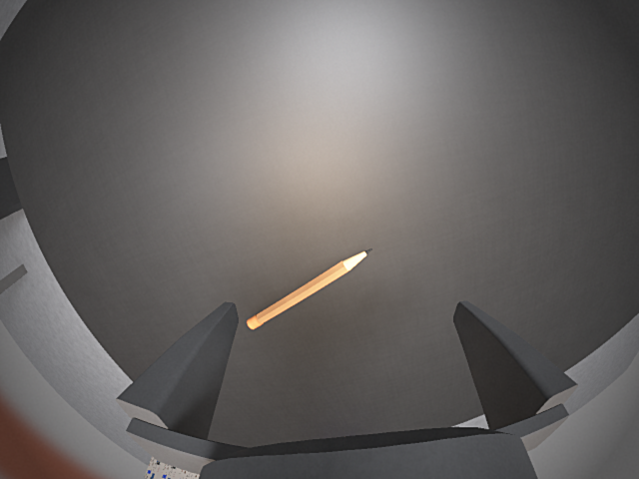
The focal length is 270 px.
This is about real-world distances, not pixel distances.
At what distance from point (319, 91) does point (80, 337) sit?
2.331 metres

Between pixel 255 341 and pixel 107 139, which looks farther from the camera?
pixel 255 341

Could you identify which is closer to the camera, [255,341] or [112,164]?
[112,164]

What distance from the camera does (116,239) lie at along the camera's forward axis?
0.208 meters

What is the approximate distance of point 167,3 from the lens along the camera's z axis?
125 millimetres

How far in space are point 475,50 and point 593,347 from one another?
1.937ft

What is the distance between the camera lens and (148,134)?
0.170m

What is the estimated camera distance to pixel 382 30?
141 millimetres

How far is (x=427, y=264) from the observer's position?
21.4 cm

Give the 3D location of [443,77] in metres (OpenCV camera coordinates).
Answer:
(0.090, -0.118, 0.153)

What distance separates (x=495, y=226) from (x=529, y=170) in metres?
0.061

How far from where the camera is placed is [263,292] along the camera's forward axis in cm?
22.6

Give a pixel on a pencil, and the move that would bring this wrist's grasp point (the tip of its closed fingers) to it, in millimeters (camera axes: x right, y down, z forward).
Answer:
[306,289], offset (-24, 8, 100)

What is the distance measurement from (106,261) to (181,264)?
102 millimetres

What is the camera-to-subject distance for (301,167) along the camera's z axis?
18.3 centimetres

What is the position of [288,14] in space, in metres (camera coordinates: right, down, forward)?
(-0.022, -0.157, 0.137)

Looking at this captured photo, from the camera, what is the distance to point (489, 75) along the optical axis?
0.485 ft
